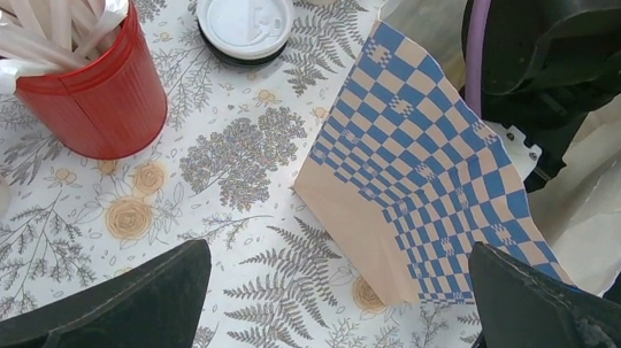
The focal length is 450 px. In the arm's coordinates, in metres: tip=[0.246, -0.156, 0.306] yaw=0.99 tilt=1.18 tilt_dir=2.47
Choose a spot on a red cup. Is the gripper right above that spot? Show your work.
Red cup: at (104, 108)
Spot straight below the gripper: (275, 304)
Offset right in the picture ≈ -0.139 m
Offset up in the picture ≈ 0.132 m
Picture right, in the arm's axes = (cos(yaw), sin(yaw)) = (cos(0.99), sin(0.99)) = (0.549, 0.836)
Picture up, in the arm's axes = (-sin(yaw), cos(yaw)) = (-0.836, 0.549)
Move = offset right · picture right + offset up · picture up = -0.139 · (0.549, 0.836) + 0.132 · (-0.836, 0.549) = (-0.187, -0.044) m
New position = tip + move = (0.246, -0.156) + (-0.187, -0.044) = (0.059, -0.200) m
Distance to move = √((-0.187)² + (-0.044)²) = 0.192 m
Lined up (within 0.02 m)? 0.192 ≥ 0.02, so no
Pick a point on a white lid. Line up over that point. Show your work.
White lid: at (244, 9)
Spot straight below the gripper: (275, 304)
Offset right in the picture ≈ -0.048 m
Offset up in the picture ≈ 0.286 m
Picture right, in the arm's axes = (cos(yaw), sin(yaw)) = (cos(0.99), sin(0.99)) = (0.549, 0.836)
Picture up, in the arm's axes = (-sin(yaw), cos(yaw)) = (-0.836, 0.549)
Move = offset right · picture right + offset up · picture up = -0.048 · (0.549, 0.836) + 0.286 · (-0.836, 0.549) = (-0.265, 0.117) m
New position = tip + move = (0.246, -0.156) + (-0.265, 0.117) = (-0.019, -0.039) m
Distance to move = √((-0.265)² + 0.117²) = 0.290 m
Lined up already (within 0.02 m)? 0.290 ≥ 0.02, so no
